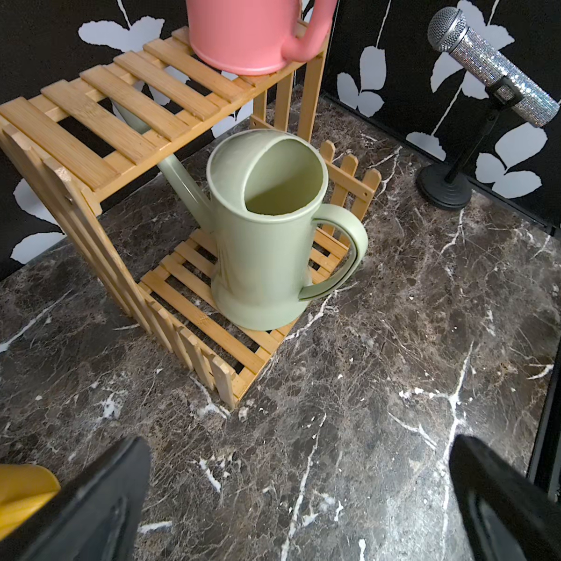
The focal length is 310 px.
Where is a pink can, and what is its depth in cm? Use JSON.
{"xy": [244, 39], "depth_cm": 24.8}
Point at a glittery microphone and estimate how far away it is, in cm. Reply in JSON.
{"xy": [453, 38], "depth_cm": 45.2}
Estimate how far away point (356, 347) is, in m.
0.458
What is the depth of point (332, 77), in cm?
81.6
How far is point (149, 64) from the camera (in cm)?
26.5
